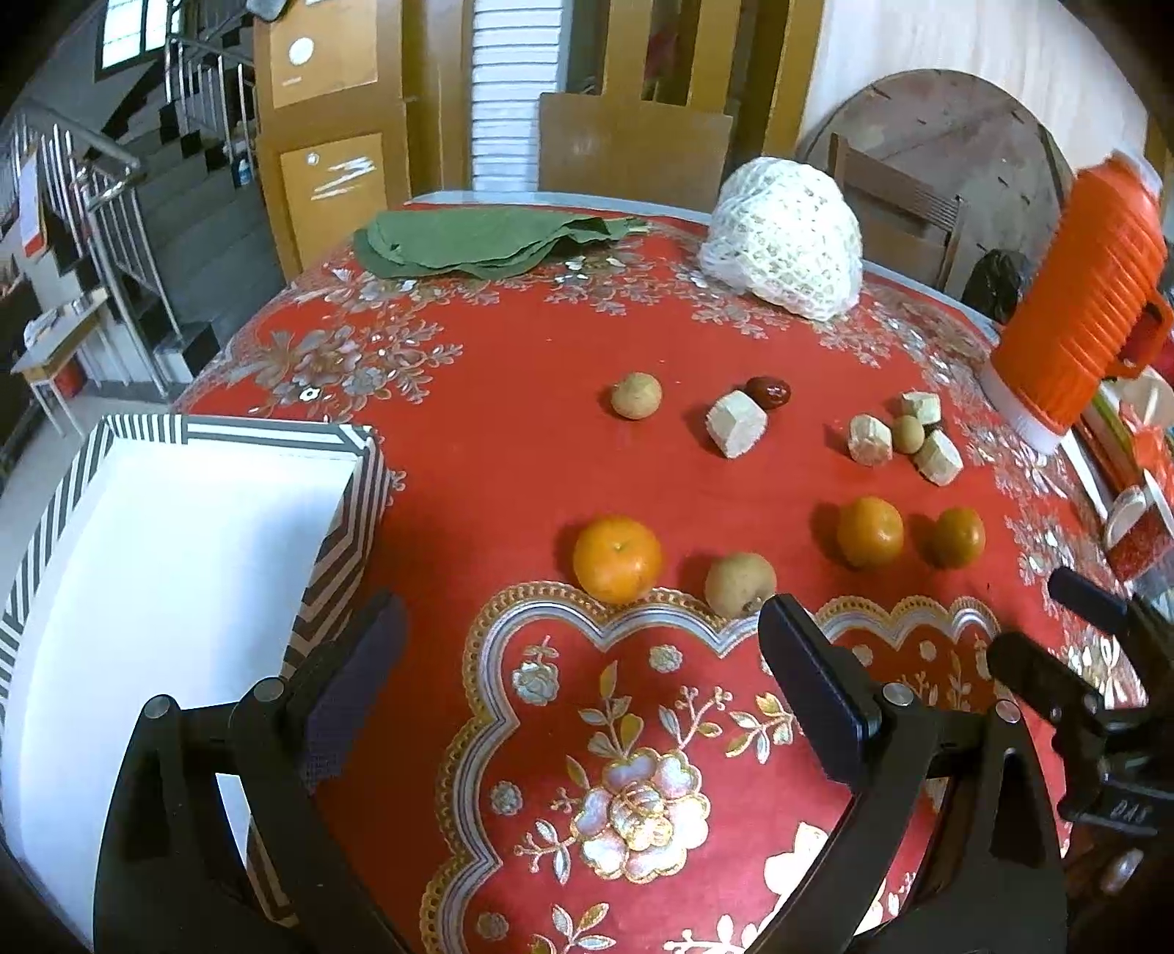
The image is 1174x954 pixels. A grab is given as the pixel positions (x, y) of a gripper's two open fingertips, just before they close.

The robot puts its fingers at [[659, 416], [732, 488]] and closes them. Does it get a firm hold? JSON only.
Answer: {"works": false, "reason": "misses"}

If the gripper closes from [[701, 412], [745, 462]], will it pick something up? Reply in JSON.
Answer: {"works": true}

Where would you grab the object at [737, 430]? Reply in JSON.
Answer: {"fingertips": [[705, 409], [758, 462]]}

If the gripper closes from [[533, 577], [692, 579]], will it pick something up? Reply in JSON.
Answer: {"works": true}

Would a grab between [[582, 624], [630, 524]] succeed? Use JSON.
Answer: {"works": true}

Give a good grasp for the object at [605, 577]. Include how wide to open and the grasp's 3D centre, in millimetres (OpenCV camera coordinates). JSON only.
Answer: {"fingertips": [[547, 553], [682, 592]], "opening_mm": 55, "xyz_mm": [12, 36, 170]}

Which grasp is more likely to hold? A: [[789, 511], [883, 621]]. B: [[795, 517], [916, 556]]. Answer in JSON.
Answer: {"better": "B", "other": "slips"}

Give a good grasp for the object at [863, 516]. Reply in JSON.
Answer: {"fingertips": [[855, 609], [859, 491]]}

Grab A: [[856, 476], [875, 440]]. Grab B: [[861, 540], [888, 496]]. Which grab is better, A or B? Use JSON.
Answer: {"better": "A", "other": "misses"}

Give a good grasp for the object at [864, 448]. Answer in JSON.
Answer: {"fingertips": [[816, 451], [894, 449]]}

